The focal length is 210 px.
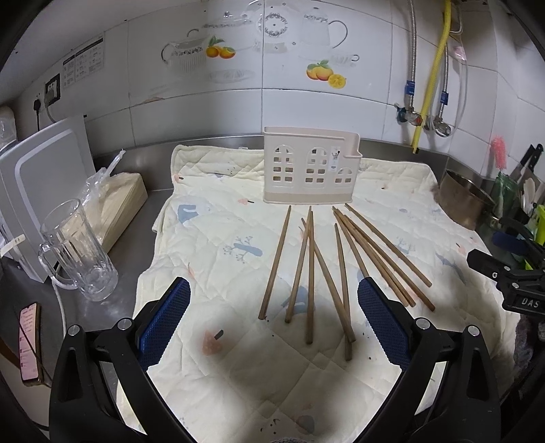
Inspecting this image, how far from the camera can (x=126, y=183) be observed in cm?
38.0

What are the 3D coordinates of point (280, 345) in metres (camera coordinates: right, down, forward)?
(0.006, 0.133, 0.194)

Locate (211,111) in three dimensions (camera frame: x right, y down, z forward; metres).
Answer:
(-0.144, -0.248, 0.419)

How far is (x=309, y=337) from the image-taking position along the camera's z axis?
20.0cm

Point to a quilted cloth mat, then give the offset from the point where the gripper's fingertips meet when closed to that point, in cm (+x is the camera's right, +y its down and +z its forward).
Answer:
(218, 238), offset (-9.0, -0.5, 19.8)

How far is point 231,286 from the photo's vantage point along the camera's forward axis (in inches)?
10.10

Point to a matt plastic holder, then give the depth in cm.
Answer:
[310,170], 38.0 cm

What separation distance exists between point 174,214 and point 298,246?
23.1 centimetres

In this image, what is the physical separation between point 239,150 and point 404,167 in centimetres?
45.9

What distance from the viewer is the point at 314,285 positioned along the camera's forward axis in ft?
0.86

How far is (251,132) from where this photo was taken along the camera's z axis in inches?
18.16

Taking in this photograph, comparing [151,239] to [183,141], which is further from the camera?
[183,141]

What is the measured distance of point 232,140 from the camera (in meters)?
0.44

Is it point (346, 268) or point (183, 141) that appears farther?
point (183, 141)

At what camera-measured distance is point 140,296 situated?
0.729ft

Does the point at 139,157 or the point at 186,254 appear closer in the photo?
the point at 186,254

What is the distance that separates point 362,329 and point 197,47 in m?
0.58

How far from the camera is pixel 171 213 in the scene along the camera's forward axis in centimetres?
35.6

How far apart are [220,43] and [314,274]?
19.31 inches
